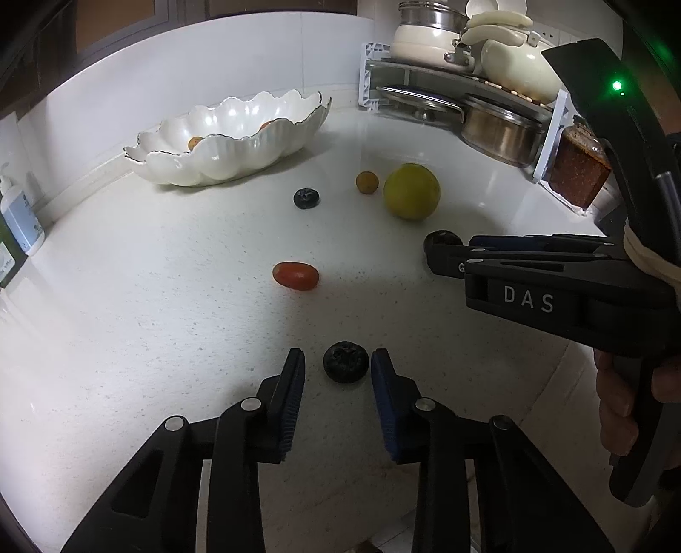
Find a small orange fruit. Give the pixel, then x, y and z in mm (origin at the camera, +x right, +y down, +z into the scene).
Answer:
(367,182), at (28, -100, 232)

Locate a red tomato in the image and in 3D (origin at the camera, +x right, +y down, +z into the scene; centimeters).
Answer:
(296, 275), at (-2.5, -0.8, 15.8)

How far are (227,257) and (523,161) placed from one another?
481 millimetres

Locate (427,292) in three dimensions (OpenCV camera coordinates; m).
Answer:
(0.059, 0.002, 0.166)

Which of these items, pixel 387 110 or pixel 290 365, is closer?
pixel 290 365

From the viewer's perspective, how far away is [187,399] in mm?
117

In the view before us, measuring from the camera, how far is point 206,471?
93 millimetres

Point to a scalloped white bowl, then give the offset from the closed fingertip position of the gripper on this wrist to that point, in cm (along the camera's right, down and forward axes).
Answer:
(221, 158), offset (-10.8, -15.7, 7.6)

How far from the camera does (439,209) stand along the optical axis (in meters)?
0.229

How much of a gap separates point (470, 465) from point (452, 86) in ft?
2.428

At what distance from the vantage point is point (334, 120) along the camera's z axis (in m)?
0.426

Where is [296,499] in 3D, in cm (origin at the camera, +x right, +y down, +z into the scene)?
(-1.9, 9.6, 9.0)

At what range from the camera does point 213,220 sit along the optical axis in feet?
0.707

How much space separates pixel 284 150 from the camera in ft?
0.819

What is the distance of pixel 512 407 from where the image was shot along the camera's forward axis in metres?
0.114

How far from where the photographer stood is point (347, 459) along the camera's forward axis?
0.339 ft

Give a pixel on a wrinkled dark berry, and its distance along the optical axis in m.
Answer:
(346, 363), 0.122 m

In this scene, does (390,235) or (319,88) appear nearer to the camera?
(390,235)

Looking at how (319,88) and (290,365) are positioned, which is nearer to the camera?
(290,365)

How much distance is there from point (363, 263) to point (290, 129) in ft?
0.519

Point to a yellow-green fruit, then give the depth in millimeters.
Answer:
(412, 192), 187 millimeters

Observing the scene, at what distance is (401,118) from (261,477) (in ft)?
1.983
